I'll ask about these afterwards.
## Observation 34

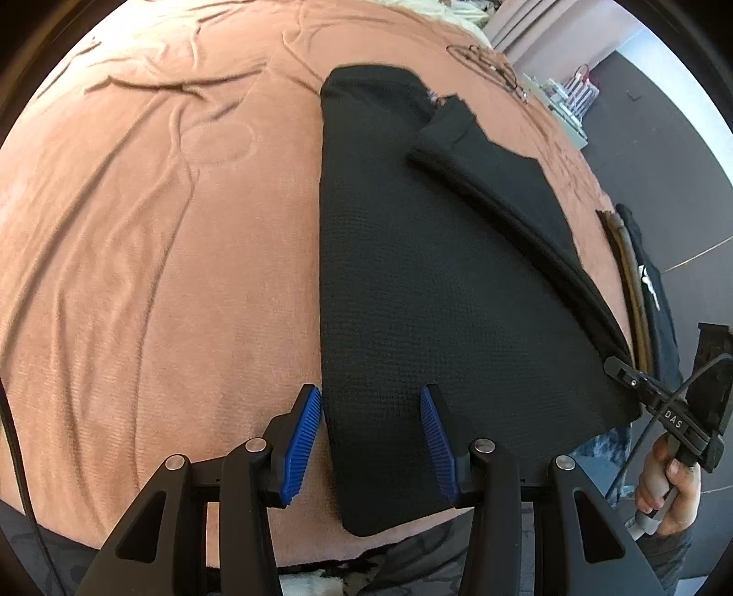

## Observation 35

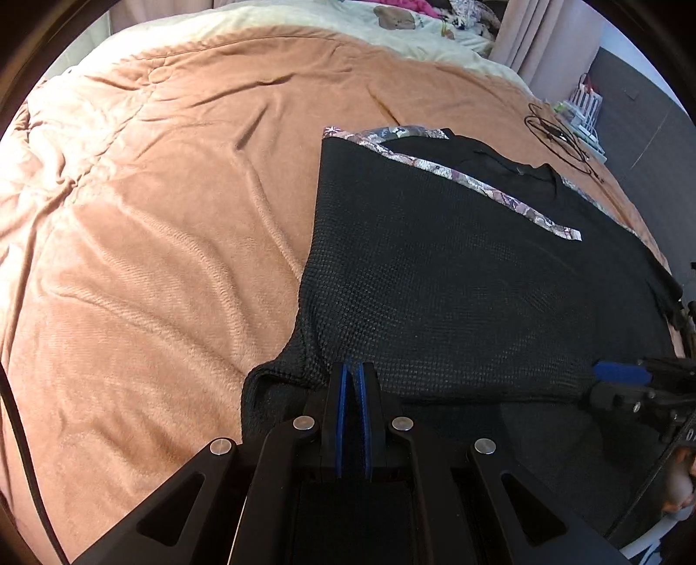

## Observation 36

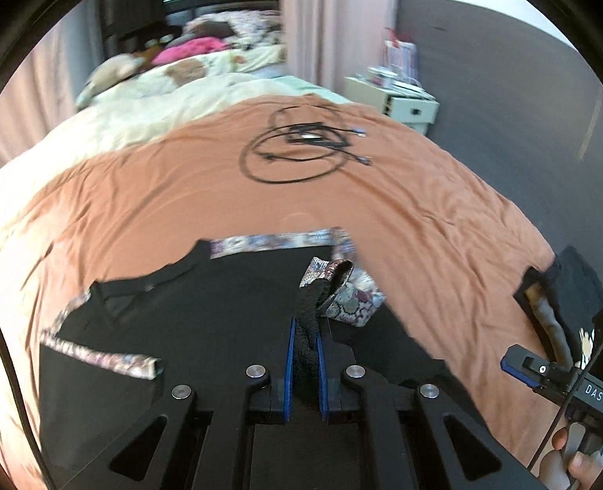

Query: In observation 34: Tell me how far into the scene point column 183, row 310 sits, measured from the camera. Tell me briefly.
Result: Maybe 108 millimetres.
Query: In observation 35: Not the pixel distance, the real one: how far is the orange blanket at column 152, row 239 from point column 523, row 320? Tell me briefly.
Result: Close to 249 millimetres.
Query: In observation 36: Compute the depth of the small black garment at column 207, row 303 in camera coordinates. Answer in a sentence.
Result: It's roughly 251 millimetres from the lens.
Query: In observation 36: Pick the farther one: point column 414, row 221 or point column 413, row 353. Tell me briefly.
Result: Looks like point column 414, row 221.
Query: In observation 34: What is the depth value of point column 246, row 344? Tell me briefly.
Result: Somewhere near 116 millimetres.
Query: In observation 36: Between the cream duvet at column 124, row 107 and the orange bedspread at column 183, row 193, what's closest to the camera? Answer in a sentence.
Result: It's the orange bedspread.
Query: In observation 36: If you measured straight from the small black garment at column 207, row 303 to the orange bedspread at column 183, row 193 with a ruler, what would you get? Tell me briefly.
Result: ~227 millimetres
